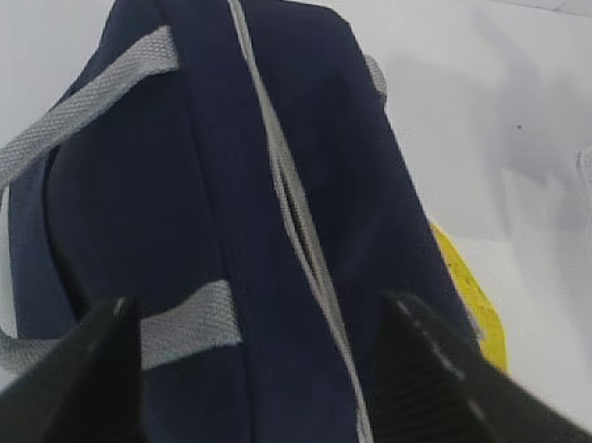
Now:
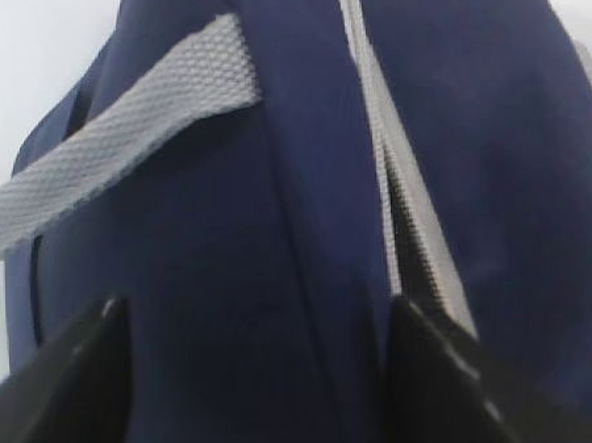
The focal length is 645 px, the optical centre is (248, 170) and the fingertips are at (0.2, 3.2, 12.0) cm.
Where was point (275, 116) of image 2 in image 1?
[190, 77]
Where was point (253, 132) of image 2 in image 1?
[177, 84]
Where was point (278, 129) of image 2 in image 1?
[192, 84]
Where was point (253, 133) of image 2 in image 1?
[177, 84]
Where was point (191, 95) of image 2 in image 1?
[143, 64]
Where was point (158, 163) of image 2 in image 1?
[125, 102]
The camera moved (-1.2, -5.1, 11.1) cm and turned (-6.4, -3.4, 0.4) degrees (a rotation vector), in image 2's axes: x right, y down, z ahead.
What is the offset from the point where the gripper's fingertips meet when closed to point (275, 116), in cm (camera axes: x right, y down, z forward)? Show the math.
In image 1: (190, 77)
Lens distortion: small
Corrected for the turn = (190, 77) rotated by (6.4, 3.4, -0.4) degrees = (227, 3)
Parallax in y = 3 − 116 = -113 px
Pixels from centre = 3 − 170 = -167 px
Depth = (focal length × move down − pixels from centre × move ahead) ÷ parallax = (645 × (-5.1) − (-167) × 11.1) ÷ (-113) = (-3289.5 − (-1853.7)) ÷ (-113) = -1435.8 ÷ (-113) = 12.7 cm
Right of the camera = (x − centre x) × depth ÷ focal length = (275 − 248) × 12.7 ÷ 645 = 0.5 cm
Down from the camera = (y − centre y) × depth ÷ focal length = (116 − 170) × 12.7 ÷ 645 = -1.1 cm
Offset = (right, down, depth) − fingertips = (0.5, -1.1, 12.7) − (0.2, 3.2, 12.0) = (0.3, -4.3, 0.7) cm
Would the fingertips close on that exact spot? no
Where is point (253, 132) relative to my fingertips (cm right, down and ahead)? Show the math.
In image 1: (177, 84)
Lens distortion: small
Corrected for the turn = (177, 84) rotated by (6.4, 3.4, -0.4) degrees = (214, 10)
Parallax in y = 10 − 132 = -122 px
Pixels from centre = 10 − 170 = -160 px
Depth = (focal length × move down − pixels from centre × move ahead) ÷ parallax = (645 × (-5.1) − (-160) × 11.1) ÷ (-122) = (-3289.5 − (-1776)) ÷ (-122) = -1513.5 ÷ (-122) = 12.4 cm
Right of the camera = (x − centre x) × depth ÷ focal length = (253 − 248) × 12.4 ÷ 645 = 0.1 cm
Down from the camera = (y − centre y) × depth ÷ focal length = (132 − 170) × 12.4 ÷ 645 = -0.7 cm
Offset = (right, down, depth) − fingertips = (0.1, -0.7, 12.4) − (0.2, 3.2, 12.0) = (-0.1, -3.9, 0.4) cm
Would the fingertips close on that exact spot? no
